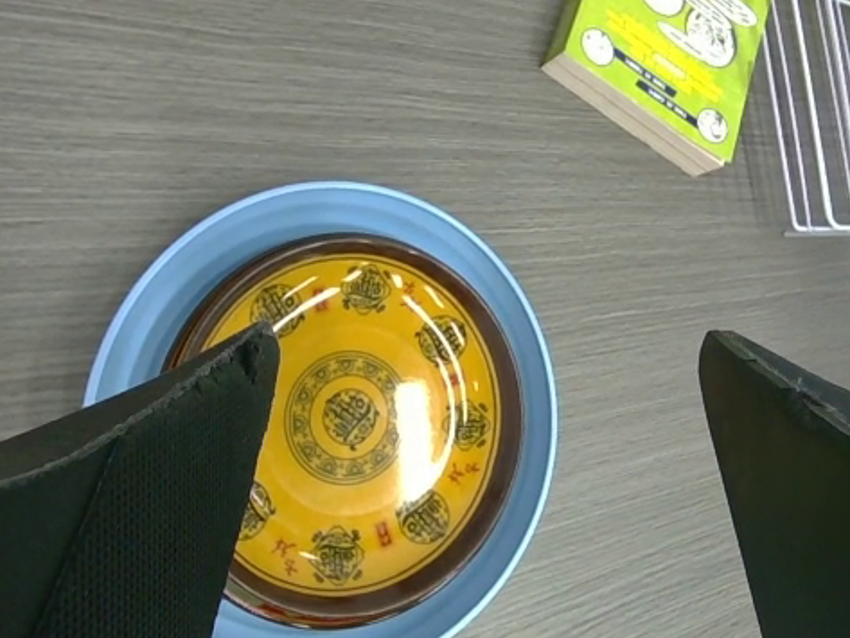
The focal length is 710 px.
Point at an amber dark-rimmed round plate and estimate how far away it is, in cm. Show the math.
Pixel: (387, 464)
Endpoints: (307, 241), (405, 607)
Size in the image = √((405 - 307)² + (607 - 241)²) = 379 px
Physical size ≈ 15.4 cm
Distance from the camera = focal length · physical size / size in the image = 710 · 15.4 / 379 = 28.8 cm
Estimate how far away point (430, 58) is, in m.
0.373
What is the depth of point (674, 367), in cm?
42.3
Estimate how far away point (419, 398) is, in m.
0.314
